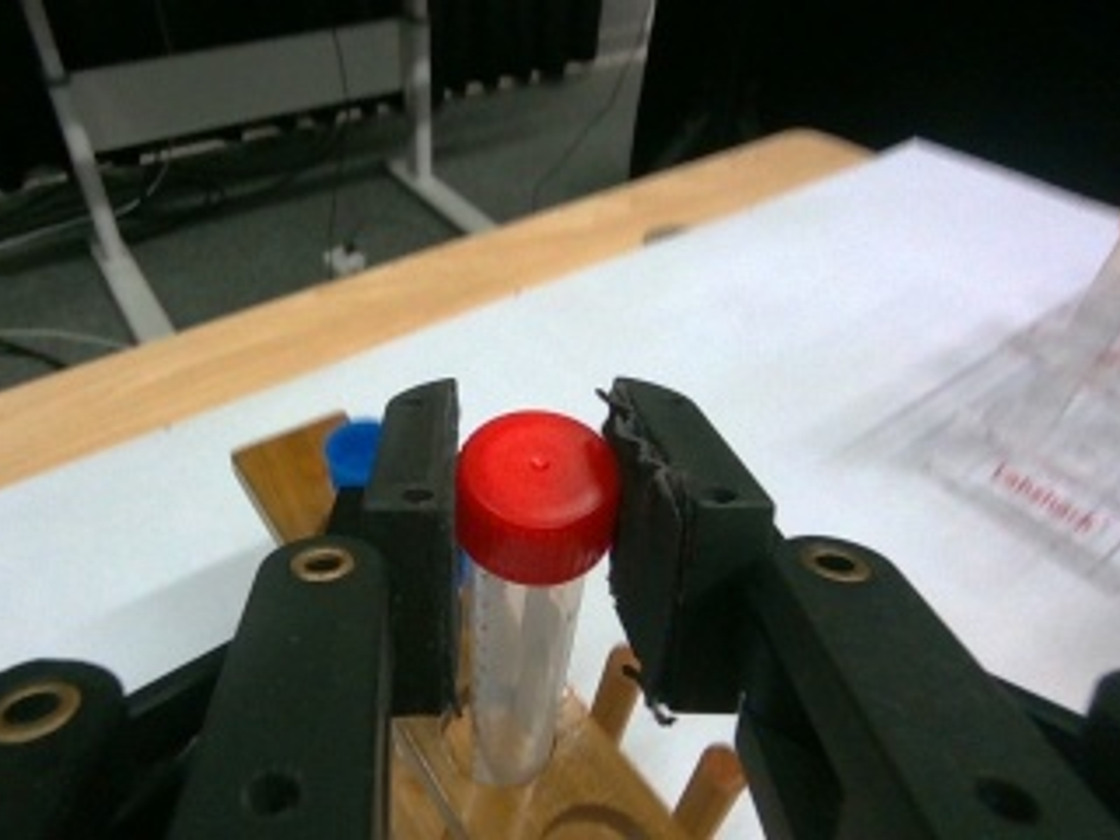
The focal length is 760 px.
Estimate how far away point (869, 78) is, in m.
1.16
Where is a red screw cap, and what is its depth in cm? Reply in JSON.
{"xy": [537, 463], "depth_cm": 8.9}
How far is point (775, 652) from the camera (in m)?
0.07
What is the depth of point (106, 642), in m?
0.26
